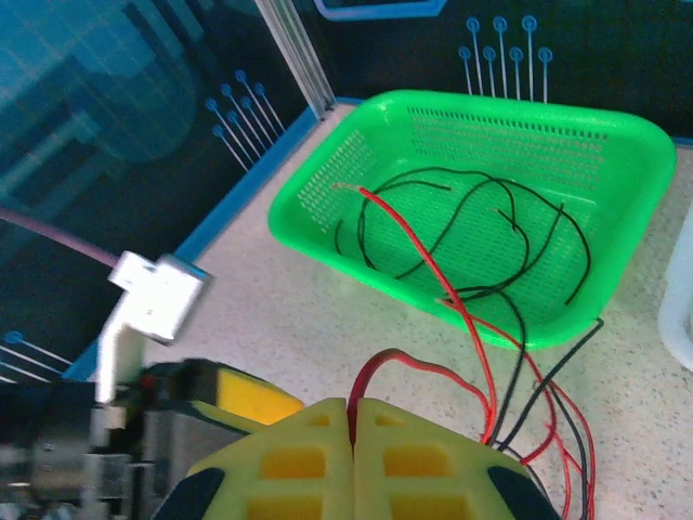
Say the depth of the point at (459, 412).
15.5 in
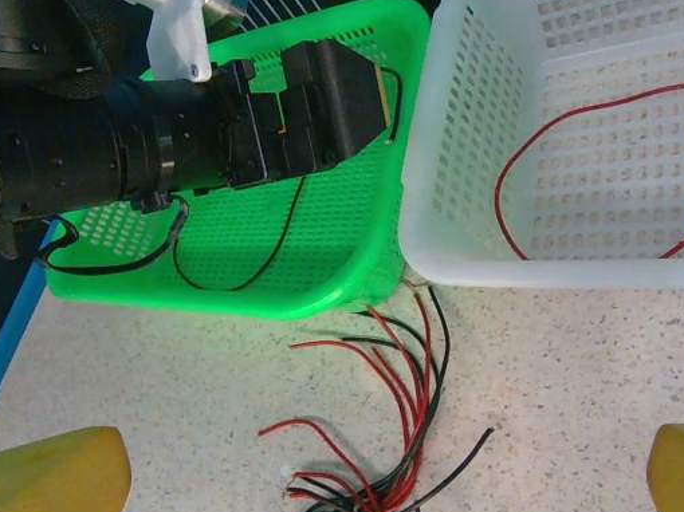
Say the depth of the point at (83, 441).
3.4 in
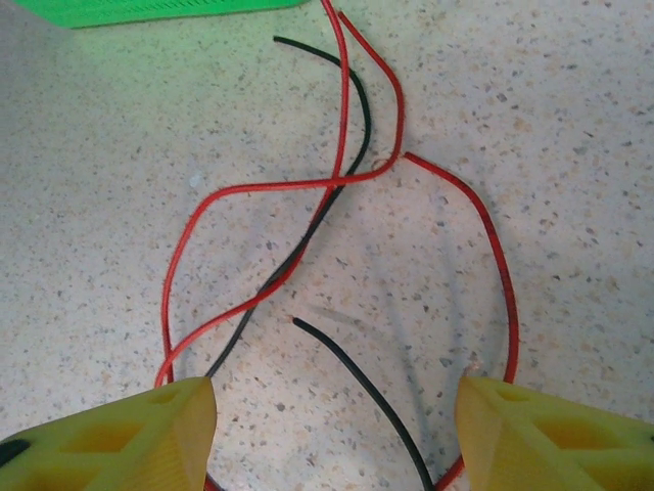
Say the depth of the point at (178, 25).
11.6 in
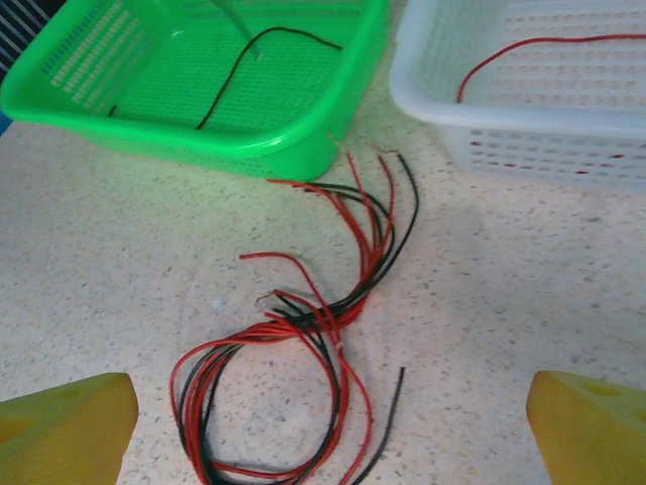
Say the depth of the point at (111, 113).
18.4 in
